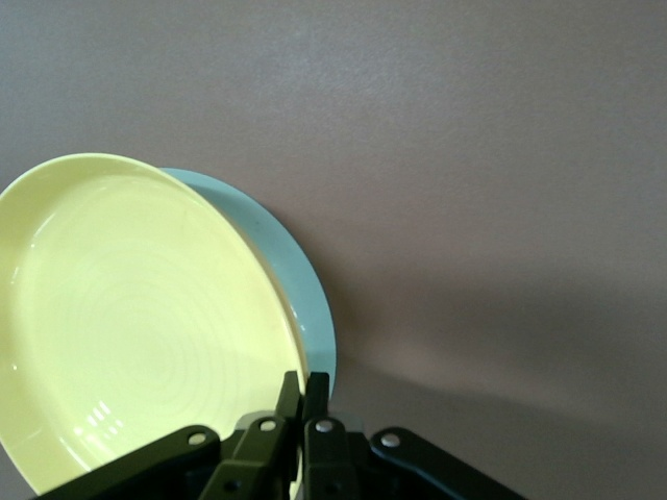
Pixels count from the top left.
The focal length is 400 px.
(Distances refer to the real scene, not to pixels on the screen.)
The distance of the spot at x=586, y=457 from the spot at x=257, y=45 is about 232 mm.
From the viewpoint of this photo, the spot at x=494, y=168 is 164 mm away.
From the lens, the spot at x=127, y=374 is about 171 mm away.
The spot at x=586, y=457 appears at a camera distance of 174 mm.
From the viewpoint of this photo, the spot at x=638, y=458 is 170 mm away.
